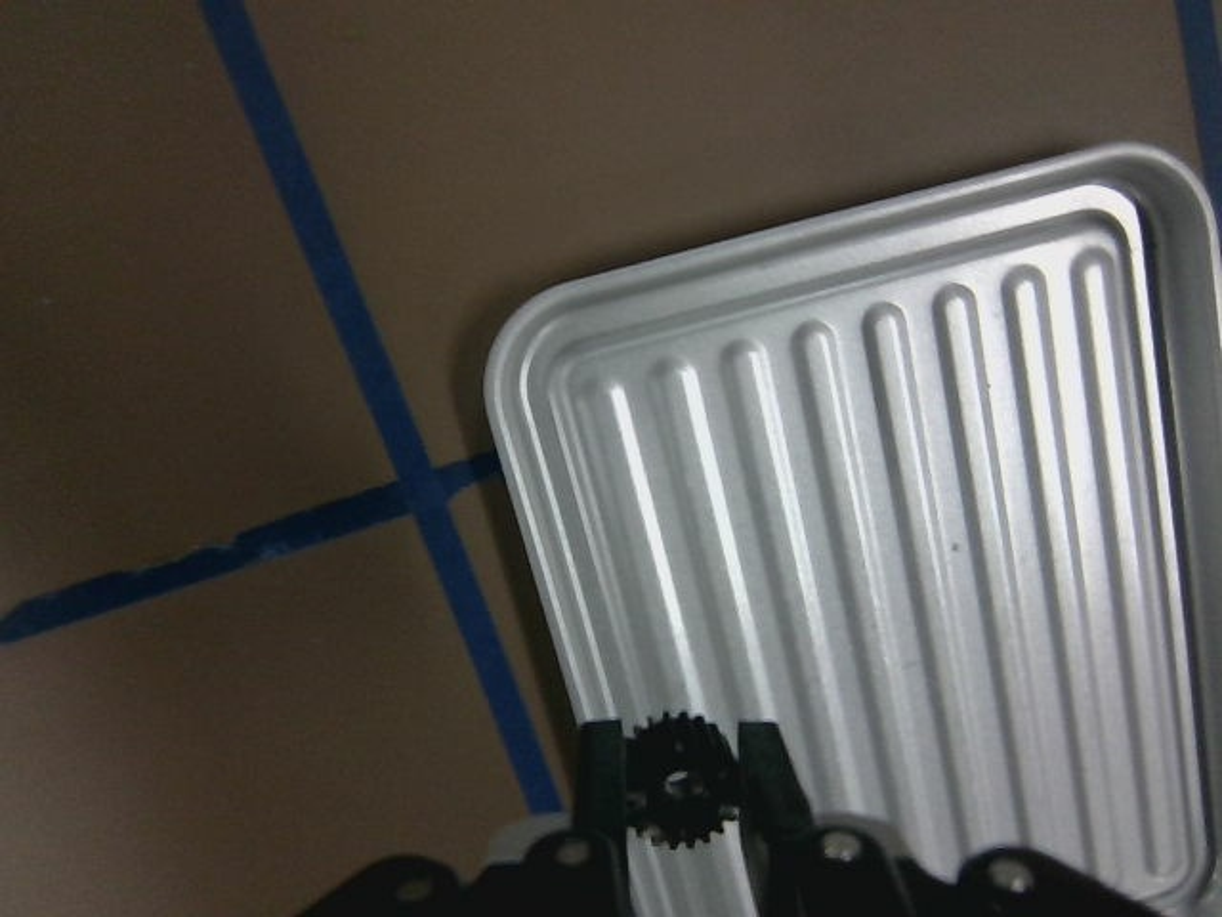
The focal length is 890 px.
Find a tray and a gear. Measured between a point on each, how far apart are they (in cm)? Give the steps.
Tray: at (863, 476), depth ≈ 25.2 cm
Gear: at (680, 759), depth ≈ 15.6 cm
Difference across the image ≈ 7.6 cm
Depth difference = 25.2 − 15.6 = 9.6 cm
Straight-line distance = √(difference across the image² + depth difference²) = √(7.6² + 9.6²) = 12.2 cm
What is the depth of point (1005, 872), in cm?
10.4
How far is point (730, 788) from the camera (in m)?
0.154
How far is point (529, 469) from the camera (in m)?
0.237
